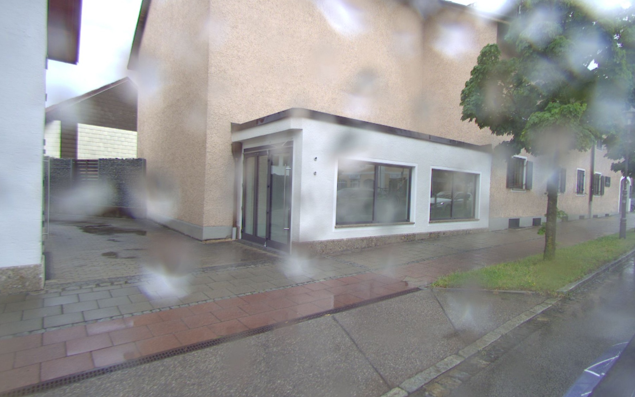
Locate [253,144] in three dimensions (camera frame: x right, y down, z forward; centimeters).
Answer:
(-171, -139, 929)

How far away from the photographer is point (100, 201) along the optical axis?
51.5ft

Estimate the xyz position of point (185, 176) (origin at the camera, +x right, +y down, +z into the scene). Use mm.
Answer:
(-4105, -675, 10809)

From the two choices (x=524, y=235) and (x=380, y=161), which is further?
(x=524, y=235)

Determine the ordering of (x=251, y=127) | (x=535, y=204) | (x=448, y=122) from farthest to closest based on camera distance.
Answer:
(x=535, y=204), (x=448, y=122), (x=251, y=127)

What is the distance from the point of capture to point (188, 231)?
10.4 m

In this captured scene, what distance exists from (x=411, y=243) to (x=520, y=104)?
4132mm

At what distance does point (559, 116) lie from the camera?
6148mm

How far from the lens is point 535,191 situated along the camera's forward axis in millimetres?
14977

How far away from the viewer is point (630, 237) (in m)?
11.0

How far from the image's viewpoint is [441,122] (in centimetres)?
1430

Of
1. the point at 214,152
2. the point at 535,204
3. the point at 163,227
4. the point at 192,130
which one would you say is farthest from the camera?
the point at 535,204

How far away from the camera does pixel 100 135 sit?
3141 centimetres

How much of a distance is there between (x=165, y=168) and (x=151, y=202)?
2387mm

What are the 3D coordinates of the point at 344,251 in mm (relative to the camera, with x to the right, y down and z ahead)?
(624, 1175, 8086)

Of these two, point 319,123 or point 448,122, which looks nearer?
point 319,123

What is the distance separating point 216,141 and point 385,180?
6690mm

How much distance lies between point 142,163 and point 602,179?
1016 inches

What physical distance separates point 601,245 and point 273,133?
9332 mm

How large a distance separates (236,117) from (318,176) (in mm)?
3667

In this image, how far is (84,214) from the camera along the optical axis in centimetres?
1584

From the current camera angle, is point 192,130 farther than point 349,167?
No

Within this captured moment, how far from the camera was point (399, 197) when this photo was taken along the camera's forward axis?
45.8ft
